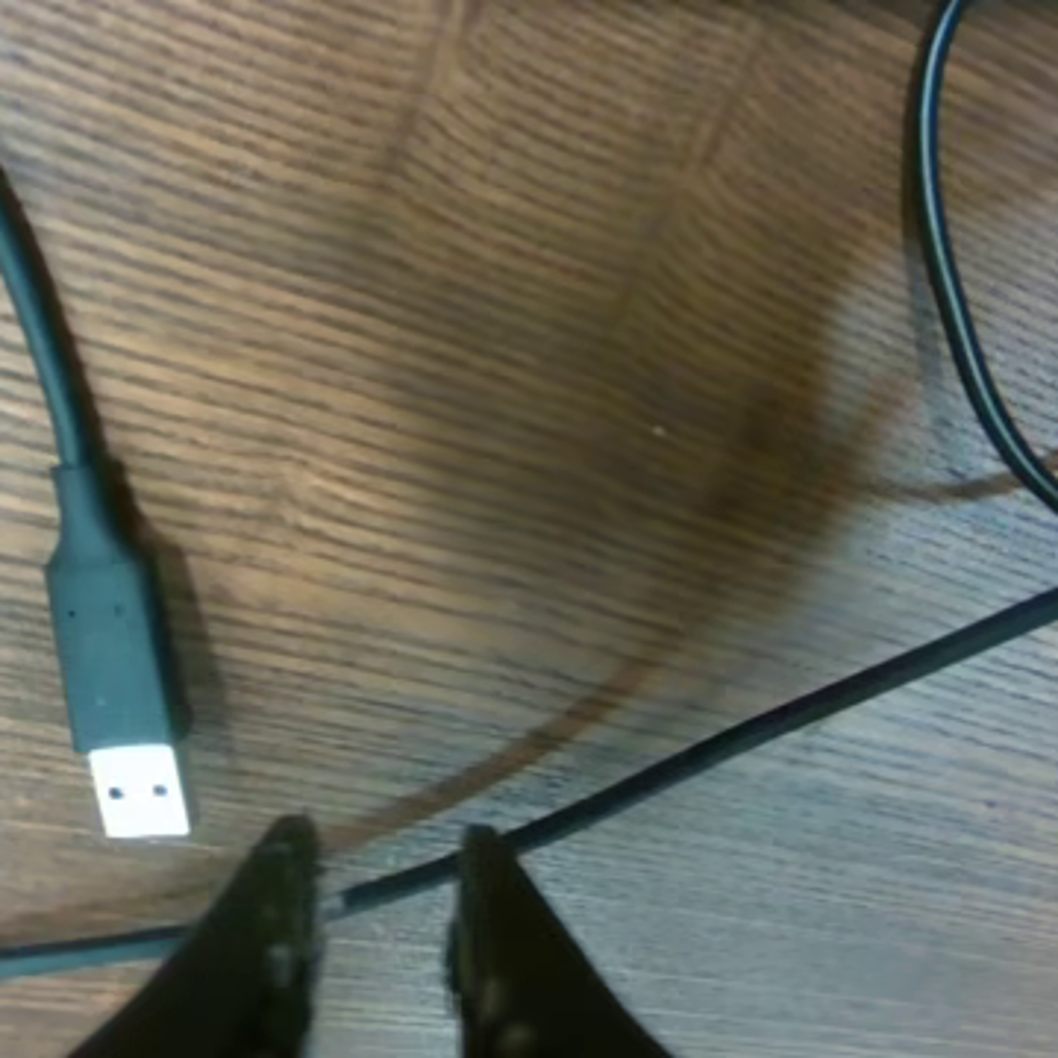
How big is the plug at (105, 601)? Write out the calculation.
Actual size ≈ 4.9 cm
Edges: (83, 467), (144, 835)
Apparent size = √((144 − 83)² + (835 − 467)²) = 373 px
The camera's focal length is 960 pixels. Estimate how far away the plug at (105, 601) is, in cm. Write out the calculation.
Depth = focal length × actual size ÷ apparent size = 960 × 4.9 ÷ 373 = 12.6 cm
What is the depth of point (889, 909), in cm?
18.8
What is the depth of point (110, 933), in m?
0.147
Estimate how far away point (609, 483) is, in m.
0.138
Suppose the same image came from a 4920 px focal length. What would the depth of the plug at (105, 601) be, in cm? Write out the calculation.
Depth = focal length × actual size ÷ apparent size = 4920 × 4.9 ÷ 373 = 64.6 cm
